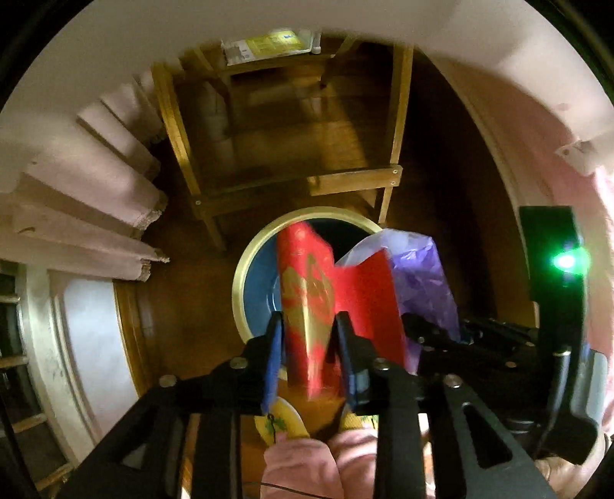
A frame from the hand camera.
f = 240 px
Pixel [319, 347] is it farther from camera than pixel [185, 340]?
No

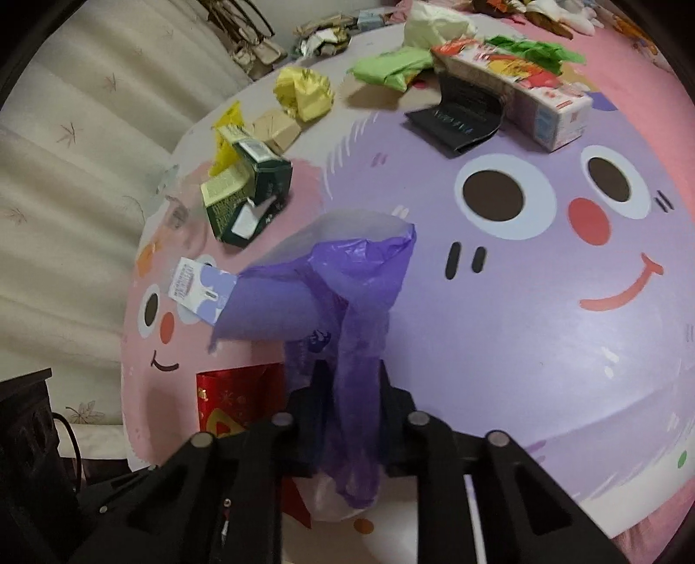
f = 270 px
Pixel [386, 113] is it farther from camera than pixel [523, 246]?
Yes

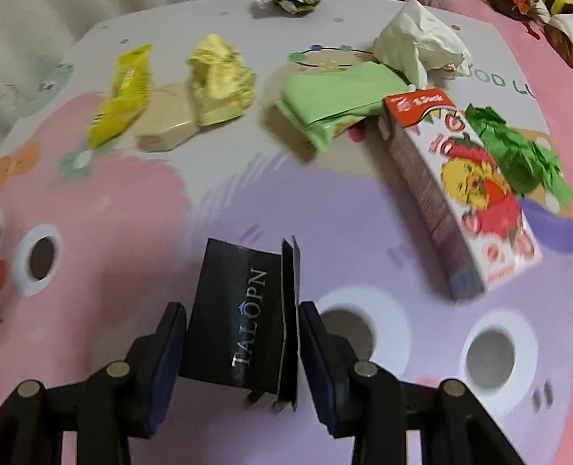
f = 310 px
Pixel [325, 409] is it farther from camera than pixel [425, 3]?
No

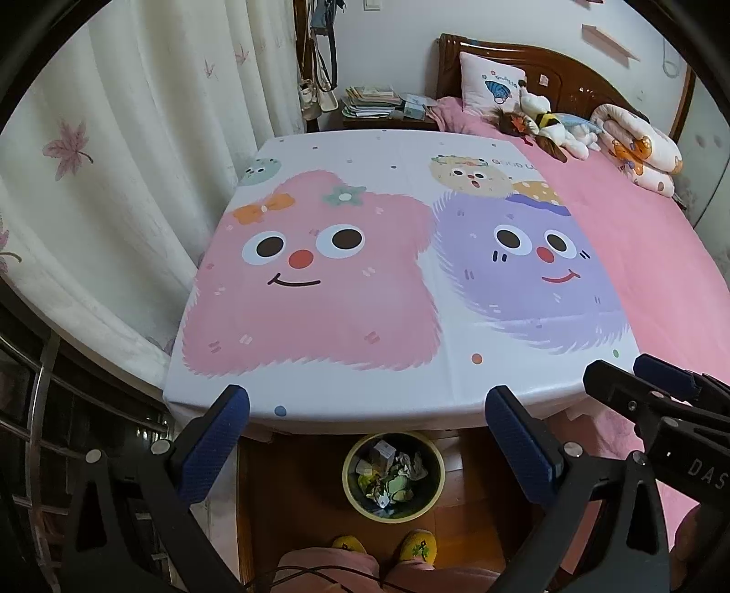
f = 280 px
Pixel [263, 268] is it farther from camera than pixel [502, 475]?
No

